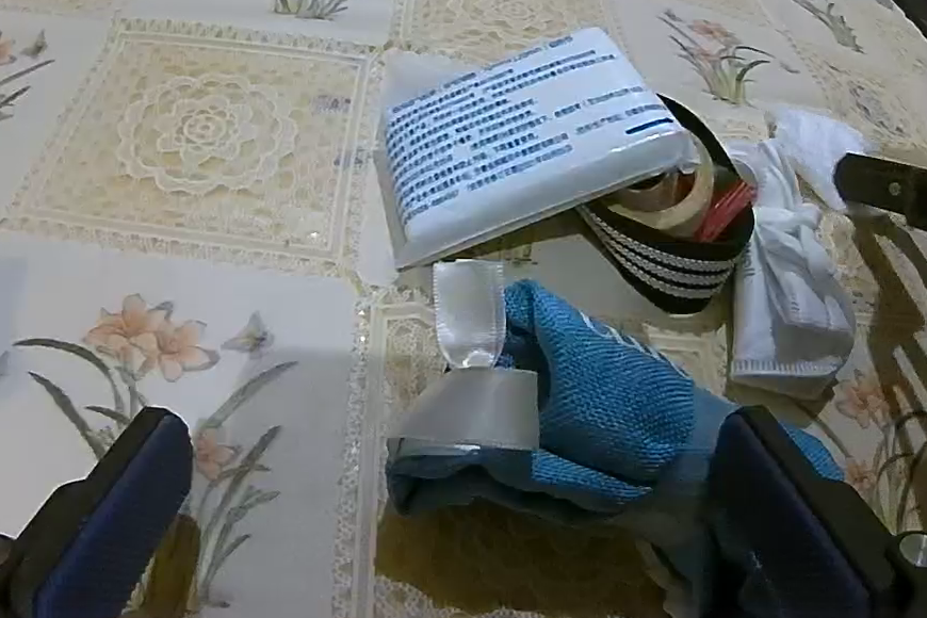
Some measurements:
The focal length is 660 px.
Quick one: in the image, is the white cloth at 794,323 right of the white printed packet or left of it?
right
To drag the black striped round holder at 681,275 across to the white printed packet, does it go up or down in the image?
up
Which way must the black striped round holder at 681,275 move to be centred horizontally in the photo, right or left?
left
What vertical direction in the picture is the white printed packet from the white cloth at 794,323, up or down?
up
